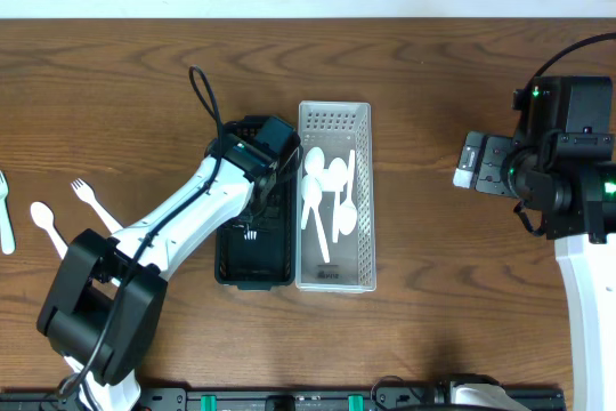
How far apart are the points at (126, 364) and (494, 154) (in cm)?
45.3
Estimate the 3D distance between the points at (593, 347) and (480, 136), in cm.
27.8
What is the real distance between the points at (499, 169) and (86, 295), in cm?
46.5
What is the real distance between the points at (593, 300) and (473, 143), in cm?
25.2
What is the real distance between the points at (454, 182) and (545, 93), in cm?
17.1
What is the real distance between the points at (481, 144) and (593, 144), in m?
0.15
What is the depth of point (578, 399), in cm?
42.0
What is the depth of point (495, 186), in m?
0.59
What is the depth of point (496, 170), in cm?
59.1
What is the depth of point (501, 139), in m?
0.58
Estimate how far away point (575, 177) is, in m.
0.41
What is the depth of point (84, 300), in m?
0.48
